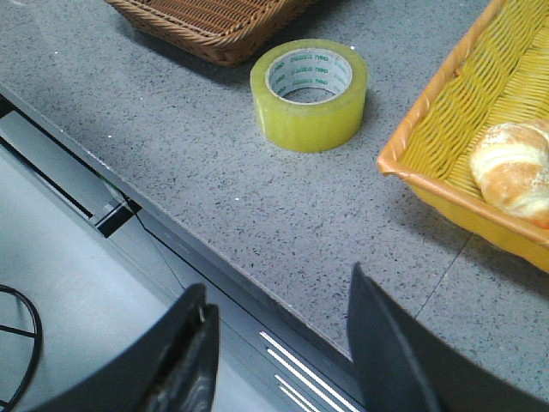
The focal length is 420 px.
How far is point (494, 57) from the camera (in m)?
0.41
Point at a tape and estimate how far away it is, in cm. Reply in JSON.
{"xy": [317, 126], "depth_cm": 38.1}
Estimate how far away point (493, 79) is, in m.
0.41
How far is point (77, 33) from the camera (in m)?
0.56
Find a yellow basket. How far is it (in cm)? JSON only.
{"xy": [491, 81], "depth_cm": 40.6}
